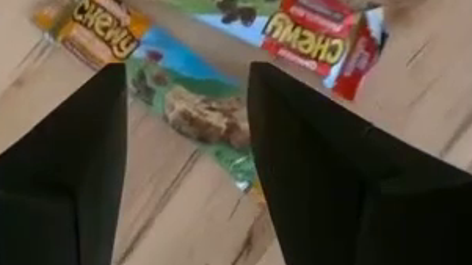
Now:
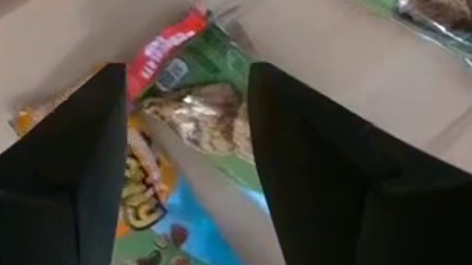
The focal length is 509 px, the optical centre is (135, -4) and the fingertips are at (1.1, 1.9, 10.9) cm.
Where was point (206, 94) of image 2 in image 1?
out of view
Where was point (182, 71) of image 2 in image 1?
out of view
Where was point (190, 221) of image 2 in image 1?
[161, 47]
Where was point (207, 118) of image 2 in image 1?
out of view
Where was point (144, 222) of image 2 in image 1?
[126, 52]
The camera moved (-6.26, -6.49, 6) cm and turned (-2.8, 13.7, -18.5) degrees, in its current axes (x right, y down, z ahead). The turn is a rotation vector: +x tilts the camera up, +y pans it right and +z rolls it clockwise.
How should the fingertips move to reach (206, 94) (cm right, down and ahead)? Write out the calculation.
Match in image 1: out of view, so can't triangulate
Depth by eye ~ 15.8 cm
Right of the camera = (x - centre x) * depth / focal length = (206 - 135) * 15.8 / 509 = 2.2 cm
Down from the camera = (y - centre y) * depth / focal length = (94 - (-4)) * 15.8 / 509 = 3.0 cm
Offset = (right, down, depth) - fingertips = (2.2, 3.0, 15.8) - (1.1, 1.9, 10.9) = (1.1, 1.1, 4.9) cm
Between the fingers? no
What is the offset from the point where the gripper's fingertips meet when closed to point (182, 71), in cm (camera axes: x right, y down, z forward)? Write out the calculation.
Match in image 1: out of view, so can't triangulate
Depth by eye ~ 15.7 cm
Right of the camera = (x - centre x) * depth / focal length = (182 - 135) * 15.7 / 509 = 1.4 cm
Down from the camera = (y - centre y) * depth / focal length = (71 - (-4)) * 15.7 / 509 = 2.3 cm
Offset = (right, down, depth) - fingertips = (1.4, 2.3, 15.7) - (1.1, 1.9, 10.9) = (0.3, 0.4, 4.8) cm
Between the fingers? no
